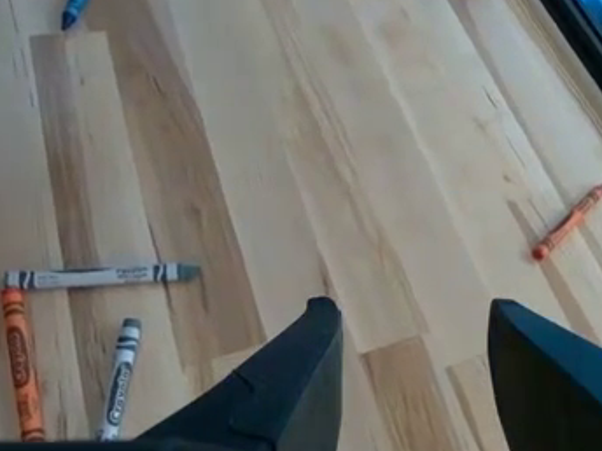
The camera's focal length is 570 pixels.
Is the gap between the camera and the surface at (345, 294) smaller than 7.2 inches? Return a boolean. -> False
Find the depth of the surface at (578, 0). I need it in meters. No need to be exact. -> About 0.47 meters
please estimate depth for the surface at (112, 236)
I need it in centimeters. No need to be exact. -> About 31 centimeters
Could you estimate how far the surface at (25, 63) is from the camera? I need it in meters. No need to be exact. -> About 0.36 meters
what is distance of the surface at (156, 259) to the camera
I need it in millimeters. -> About 312 millimeters
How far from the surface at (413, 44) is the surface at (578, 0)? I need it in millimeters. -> About 169 millimeters
